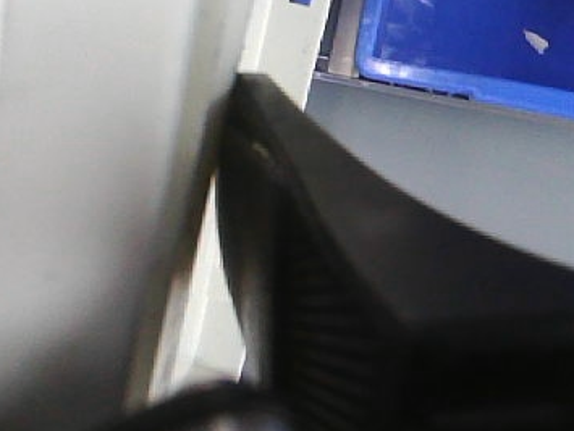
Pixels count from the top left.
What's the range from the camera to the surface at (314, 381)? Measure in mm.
About 82 mm from the camera.
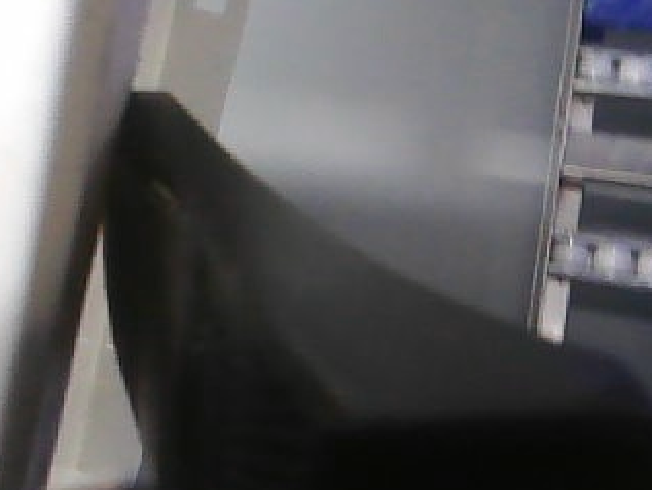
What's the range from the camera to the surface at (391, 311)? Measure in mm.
About 74 mm from the camera.
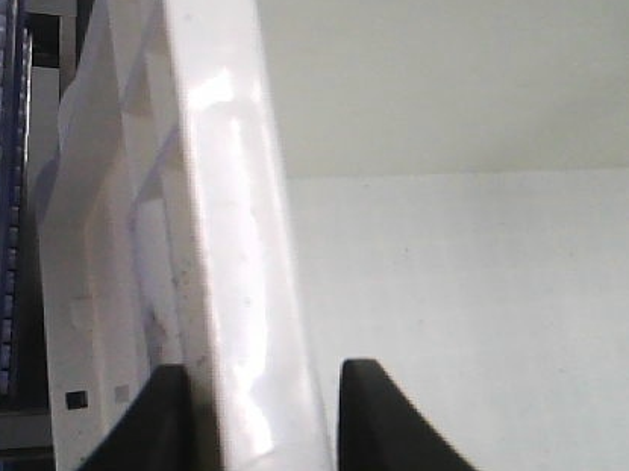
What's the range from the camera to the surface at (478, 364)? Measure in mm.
About 375 mm from the camera.
